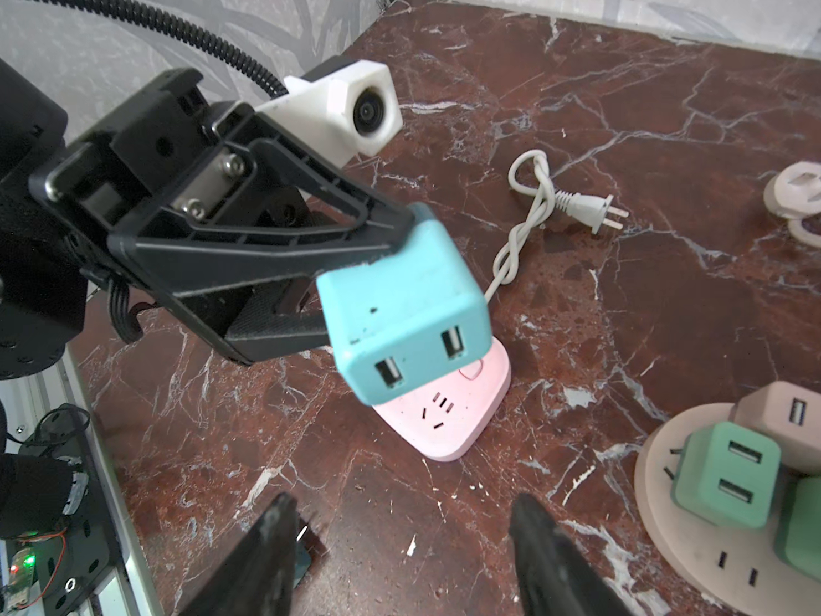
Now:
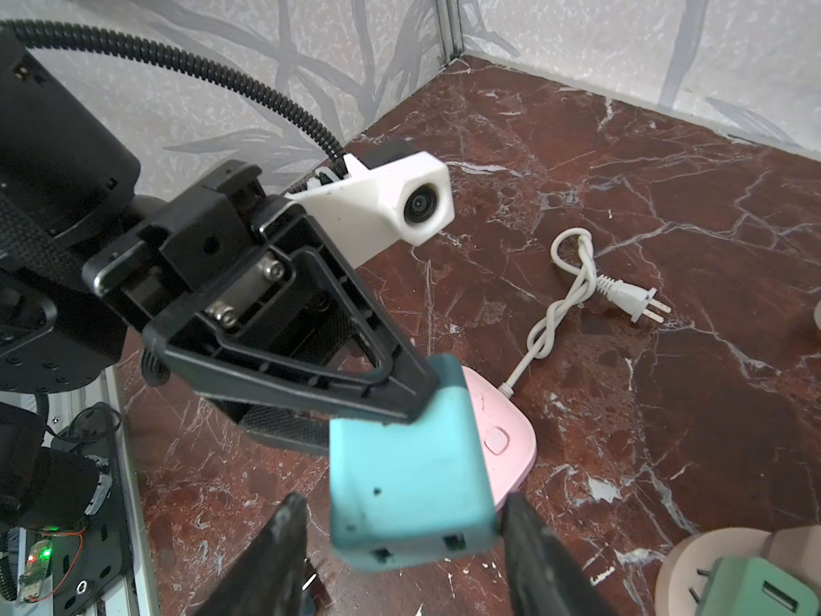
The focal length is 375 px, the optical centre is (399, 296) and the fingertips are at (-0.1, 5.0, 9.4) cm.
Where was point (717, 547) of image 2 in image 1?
[687, 426]
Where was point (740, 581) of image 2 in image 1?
[708, 446]
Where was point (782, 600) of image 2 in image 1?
[747, 455]
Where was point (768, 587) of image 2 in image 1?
[733, 445]
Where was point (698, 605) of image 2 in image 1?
[673, 481]
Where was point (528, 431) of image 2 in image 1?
[501, 354]
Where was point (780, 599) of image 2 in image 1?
[745, 454]
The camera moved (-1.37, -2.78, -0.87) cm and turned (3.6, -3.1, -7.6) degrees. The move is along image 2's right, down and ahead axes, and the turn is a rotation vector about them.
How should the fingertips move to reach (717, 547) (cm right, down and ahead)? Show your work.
Match in image 1: (687, 426)
Lens distortion: small, but non-square pixels can throw off triangulation
Estimated depth ~ 22.0 cm
Right of the camera ~ 18.8 cm
Down from the camera ~ 13.8 cm
Offset = (right, down, depth) - fingertips = (18.8, 13.8, 22.0) - (-0.1, 5.0, 9.4) = (18.9, 8.8, 12.6) cm
Between the fingers? no
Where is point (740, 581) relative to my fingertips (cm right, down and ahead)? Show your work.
Match in image 1: (708, 446)
Lens distortion: small, but non-square pixels can throw off triangulation
Estimated depth ~ 17.9 cm
Right of the camera ~ 16.4 cm
Down from the camera ~ 12.8 cm
Offset = (right, down, depth) - fingertips = (16.4, 12.8, 17.9) - (-0.1, 5.0, 9.4) = (16.5, 7.8, 8.5) cm
Between the fingers? no
